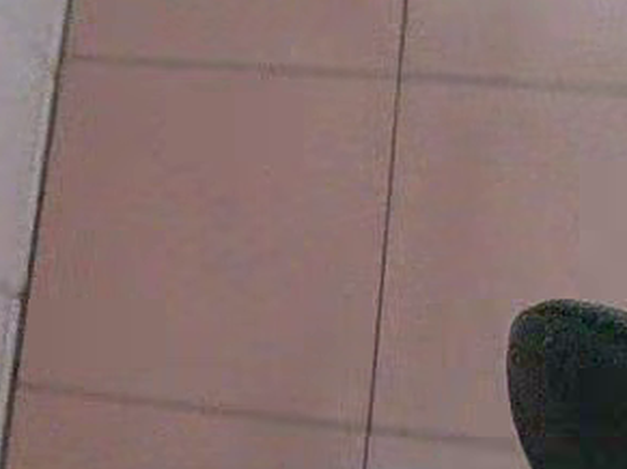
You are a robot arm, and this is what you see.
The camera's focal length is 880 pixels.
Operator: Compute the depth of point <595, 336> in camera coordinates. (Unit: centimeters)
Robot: 9.1
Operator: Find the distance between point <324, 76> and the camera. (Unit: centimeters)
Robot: 76.1
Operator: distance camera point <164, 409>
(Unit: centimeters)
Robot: 69.4
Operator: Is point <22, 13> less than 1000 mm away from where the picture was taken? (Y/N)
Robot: Y.
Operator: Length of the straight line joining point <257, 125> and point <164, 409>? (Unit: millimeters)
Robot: 249
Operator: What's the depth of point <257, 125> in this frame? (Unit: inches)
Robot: 29.5
